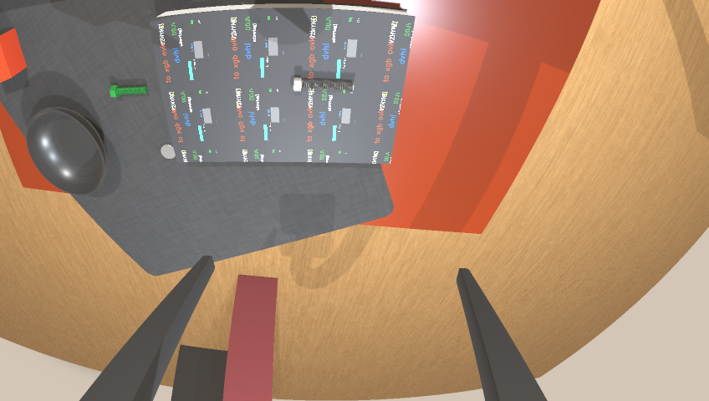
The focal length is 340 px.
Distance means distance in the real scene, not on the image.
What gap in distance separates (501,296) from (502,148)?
2440 mm

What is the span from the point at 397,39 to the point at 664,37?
1.847 meters

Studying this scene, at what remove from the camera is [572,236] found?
205.2cm

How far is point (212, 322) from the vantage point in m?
2.404

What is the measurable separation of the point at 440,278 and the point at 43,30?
2269 mm

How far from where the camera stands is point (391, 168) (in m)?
0.407

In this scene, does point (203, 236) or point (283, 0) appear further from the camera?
point (203, 236)

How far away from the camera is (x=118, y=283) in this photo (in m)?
2.017

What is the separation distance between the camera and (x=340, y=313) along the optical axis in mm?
2391

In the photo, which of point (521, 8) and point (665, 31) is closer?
point (521, 8)

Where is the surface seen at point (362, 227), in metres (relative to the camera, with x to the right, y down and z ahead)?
(0.041, 0.142, 1.792)

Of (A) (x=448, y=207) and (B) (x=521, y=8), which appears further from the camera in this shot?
(A) (x=448, y=207)

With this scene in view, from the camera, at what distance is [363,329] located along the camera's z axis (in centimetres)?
259.6

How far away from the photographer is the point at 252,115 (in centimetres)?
30.8

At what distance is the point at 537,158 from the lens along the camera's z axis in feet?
5.133

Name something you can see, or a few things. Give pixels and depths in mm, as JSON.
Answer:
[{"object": "bolt", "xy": [320, 84], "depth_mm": 285}, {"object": "bowl", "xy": [67, 150], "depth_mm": 333}, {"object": "block", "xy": [10, 55], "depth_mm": 220}, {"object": "coin", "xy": [168, 151], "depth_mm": 359}, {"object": "book", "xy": [257, 68], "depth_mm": 277}]

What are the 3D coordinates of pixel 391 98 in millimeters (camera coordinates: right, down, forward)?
(35, -94, 309)

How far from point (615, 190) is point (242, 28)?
7.733 feet
